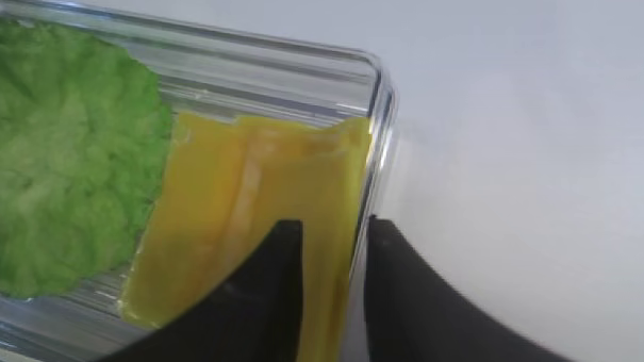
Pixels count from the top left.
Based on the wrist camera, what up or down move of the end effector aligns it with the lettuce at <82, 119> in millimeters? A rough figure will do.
3 up
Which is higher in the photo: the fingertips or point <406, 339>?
the fingertips
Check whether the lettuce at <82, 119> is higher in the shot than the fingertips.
yes
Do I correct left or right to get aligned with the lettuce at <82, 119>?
left
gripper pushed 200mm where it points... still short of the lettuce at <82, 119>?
no
